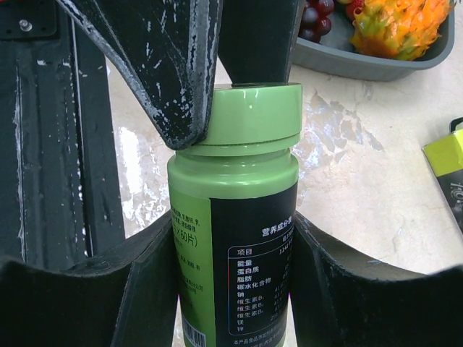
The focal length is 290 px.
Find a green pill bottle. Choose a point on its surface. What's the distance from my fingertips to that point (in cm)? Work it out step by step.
Where the fingertips would meet: at (234, 212), depth ~ 14.9 cm
Green pill bottle: at (234, 181), depth ~ 8.7 cm
Ahead = object depth - fingertip depth = 8.7 - 14.9 = -6.2 cm
Right of the fingertips ~ 0.0 cm
Down from the fingertips ~ -1.7 cm
Distance = sqrt(ahead**2 + right**2 + down**2) = sqrt((-6.2)**2 + 0.0**2 + (-1.7)**2) = 6.4 cm
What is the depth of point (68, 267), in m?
0.30
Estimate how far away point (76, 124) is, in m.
0.34
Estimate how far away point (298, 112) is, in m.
0.09
